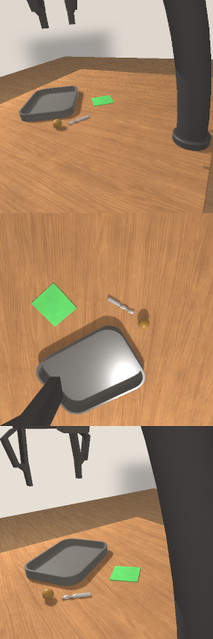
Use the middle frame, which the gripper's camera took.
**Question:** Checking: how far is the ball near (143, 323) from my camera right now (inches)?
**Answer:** 14.3

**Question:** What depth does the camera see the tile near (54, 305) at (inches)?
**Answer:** 15.8

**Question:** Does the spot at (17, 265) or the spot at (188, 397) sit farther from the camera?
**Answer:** spot at (188, 397)

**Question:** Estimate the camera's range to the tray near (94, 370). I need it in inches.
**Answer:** 17.6

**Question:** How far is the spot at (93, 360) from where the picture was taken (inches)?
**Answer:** 17.3

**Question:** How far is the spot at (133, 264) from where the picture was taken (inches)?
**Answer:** 13.9

